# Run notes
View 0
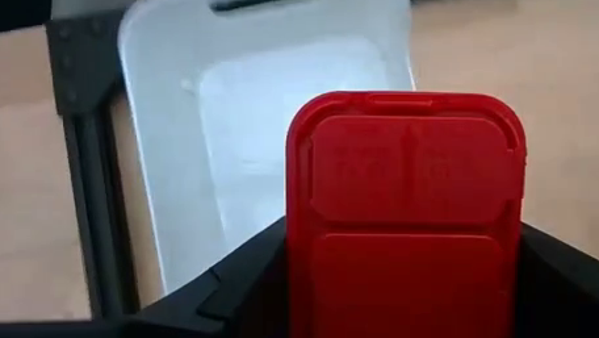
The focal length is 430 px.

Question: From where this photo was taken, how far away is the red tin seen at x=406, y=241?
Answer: 7.9 cm

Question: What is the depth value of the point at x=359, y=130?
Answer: 7.9 cm

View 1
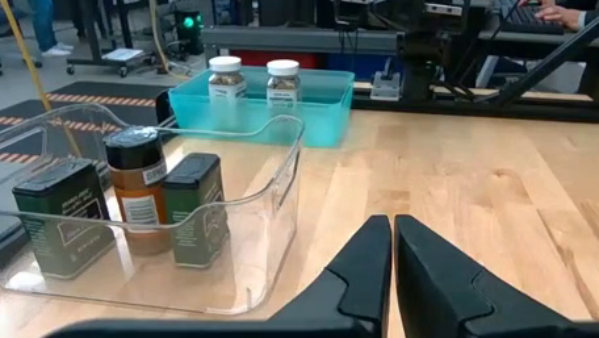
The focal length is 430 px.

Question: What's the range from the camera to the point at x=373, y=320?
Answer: 5.9 cm

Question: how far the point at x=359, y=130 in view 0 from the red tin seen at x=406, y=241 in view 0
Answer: 2.3 cm

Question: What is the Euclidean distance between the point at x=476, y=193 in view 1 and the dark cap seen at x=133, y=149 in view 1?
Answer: 36.5 cm

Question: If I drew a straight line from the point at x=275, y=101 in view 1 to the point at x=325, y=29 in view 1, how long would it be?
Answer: 192.2 cm

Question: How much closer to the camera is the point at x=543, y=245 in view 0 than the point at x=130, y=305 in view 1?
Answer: 27.4 cm

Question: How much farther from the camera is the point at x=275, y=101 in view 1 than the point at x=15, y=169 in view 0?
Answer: 31.0 cm

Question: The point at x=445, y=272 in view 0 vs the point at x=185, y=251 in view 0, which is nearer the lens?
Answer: The point at x=445, y=272 in view 0

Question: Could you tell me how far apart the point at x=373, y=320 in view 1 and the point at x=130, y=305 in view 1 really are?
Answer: 33.8 cm

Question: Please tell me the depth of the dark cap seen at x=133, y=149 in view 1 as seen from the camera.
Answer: 36.3 cm

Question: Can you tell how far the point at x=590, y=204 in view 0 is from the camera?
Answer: 25.4 cm

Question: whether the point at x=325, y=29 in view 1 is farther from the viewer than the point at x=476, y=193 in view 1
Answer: Yes

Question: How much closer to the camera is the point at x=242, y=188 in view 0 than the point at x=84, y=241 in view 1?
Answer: 5.8 cm

